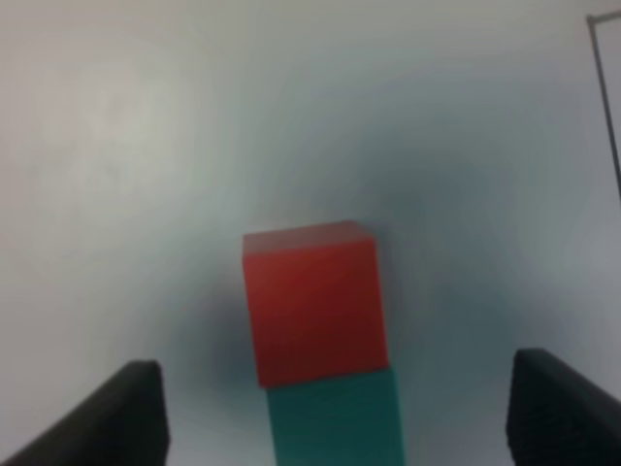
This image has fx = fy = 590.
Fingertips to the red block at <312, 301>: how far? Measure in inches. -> 2.5 inches in a straight line.
